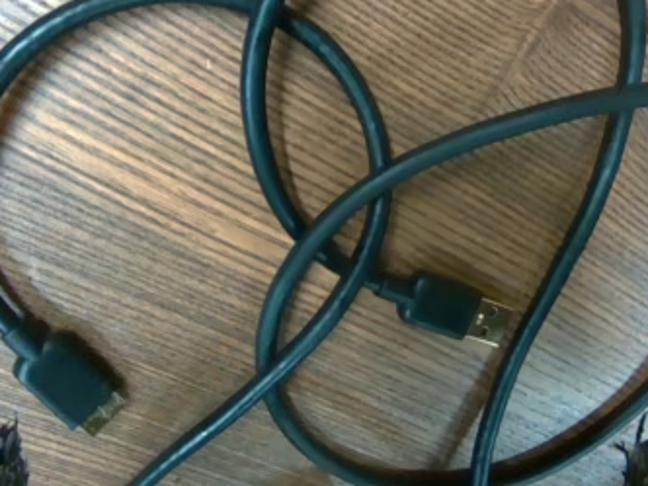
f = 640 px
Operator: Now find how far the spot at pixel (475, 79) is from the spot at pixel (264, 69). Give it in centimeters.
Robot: Approximately 5.4 centimeters.
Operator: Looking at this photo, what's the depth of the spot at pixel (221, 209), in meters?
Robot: Approximately 0.158 meters.
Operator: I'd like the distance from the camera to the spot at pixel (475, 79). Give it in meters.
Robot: Approximately 0.159 meters.
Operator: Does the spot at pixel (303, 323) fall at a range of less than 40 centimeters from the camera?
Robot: Yes.
